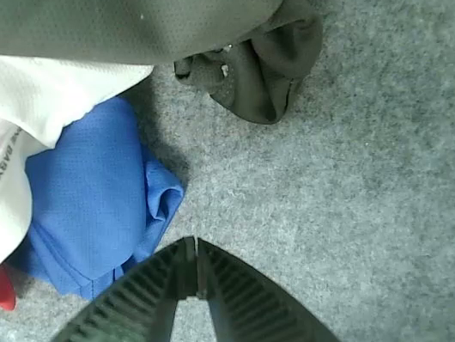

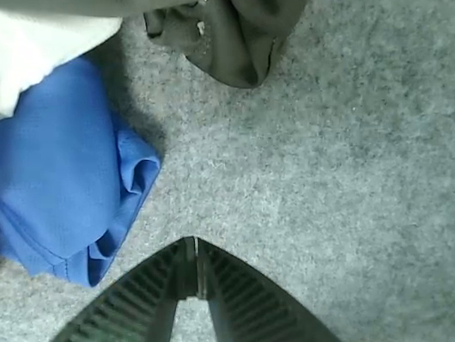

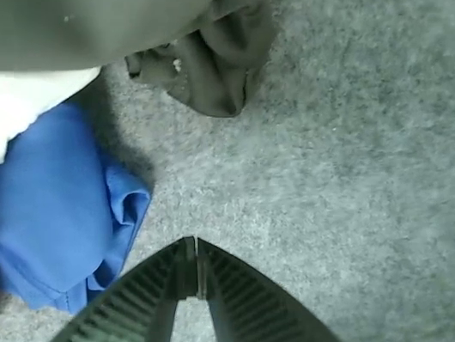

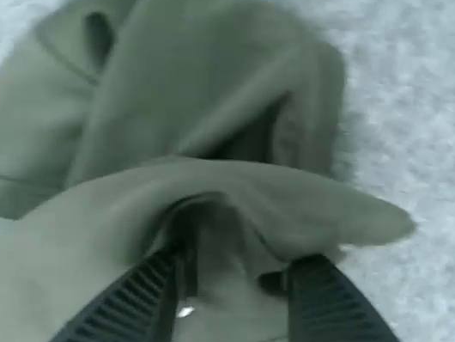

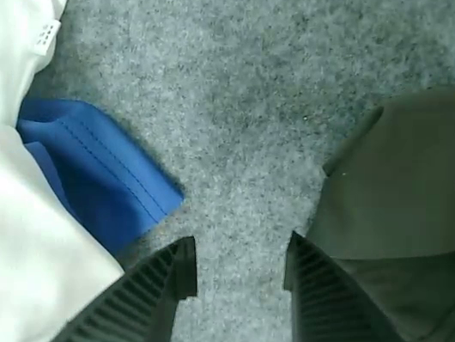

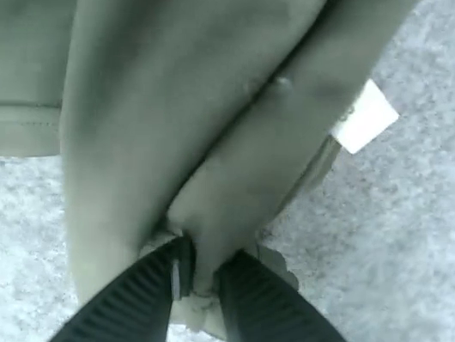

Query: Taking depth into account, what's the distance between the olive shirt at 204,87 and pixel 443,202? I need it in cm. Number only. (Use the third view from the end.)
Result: 11.7
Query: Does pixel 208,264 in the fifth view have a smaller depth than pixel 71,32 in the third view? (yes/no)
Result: No
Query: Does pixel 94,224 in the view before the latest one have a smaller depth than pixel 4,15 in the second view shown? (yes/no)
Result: No
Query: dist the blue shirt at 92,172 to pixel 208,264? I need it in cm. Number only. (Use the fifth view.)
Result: 6.9
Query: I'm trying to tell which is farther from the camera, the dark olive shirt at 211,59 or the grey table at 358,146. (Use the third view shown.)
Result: grey table
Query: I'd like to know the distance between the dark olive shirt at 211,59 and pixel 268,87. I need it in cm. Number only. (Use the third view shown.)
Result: 3.3
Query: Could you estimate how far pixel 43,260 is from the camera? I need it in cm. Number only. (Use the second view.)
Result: 16.6
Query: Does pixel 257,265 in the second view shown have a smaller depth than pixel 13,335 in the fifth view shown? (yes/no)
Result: No
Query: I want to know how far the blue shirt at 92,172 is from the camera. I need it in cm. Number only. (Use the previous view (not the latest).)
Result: 16.5
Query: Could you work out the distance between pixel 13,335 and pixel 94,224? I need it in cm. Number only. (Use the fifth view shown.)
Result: 5.7
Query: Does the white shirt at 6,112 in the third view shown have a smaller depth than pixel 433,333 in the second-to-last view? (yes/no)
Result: Yes
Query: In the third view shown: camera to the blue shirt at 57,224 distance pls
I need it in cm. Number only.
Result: 15.3
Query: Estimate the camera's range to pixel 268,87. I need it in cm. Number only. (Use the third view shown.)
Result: 17.2
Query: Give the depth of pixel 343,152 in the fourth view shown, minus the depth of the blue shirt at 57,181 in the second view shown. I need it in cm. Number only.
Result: 2.6
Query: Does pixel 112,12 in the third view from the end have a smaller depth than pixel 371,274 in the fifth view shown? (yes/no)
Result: Yes
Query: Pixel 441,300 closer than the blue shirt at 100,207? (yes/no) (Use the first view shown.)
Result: No
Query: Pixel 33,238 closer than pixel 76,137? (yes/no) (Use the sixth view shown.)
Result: No
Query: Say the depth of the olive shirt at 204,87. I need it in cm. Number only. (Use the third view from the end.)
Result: 15.1
